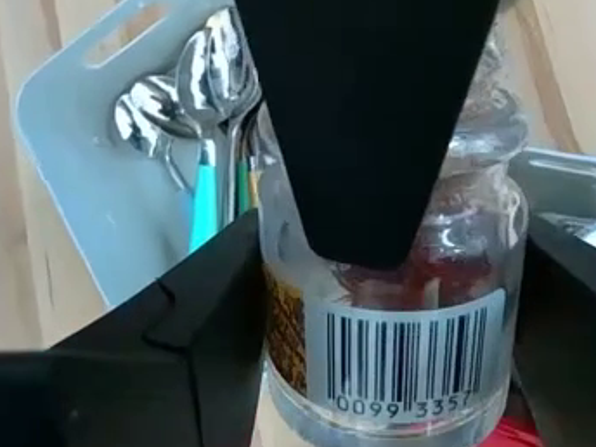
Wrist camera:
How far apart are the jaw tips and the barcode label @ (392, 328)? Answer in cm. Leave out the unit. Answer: 3.6
